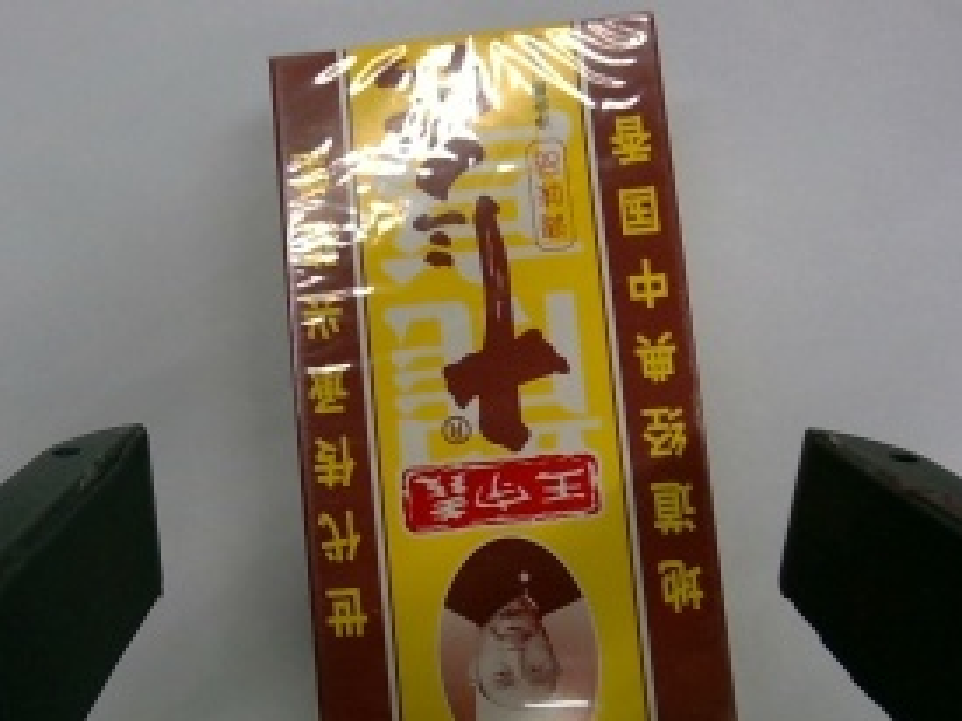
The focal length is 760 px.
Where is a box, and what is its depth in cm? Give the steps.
Pixel: (526, 691)
Opposite edges: (302, 466), (702, 422)
Size in the image = √((702 - 302)² + (466 - 422)²) = 402 px
Actual size ≈ 5.9 cm
Distance from the camera = focal length · actual size / size in the image = 760 · 5.9 / 402 = 11.2 cm
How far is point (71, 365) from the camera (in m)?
0.14
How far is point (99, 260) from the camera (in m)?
0.14
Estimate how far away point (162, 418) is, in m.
0.14
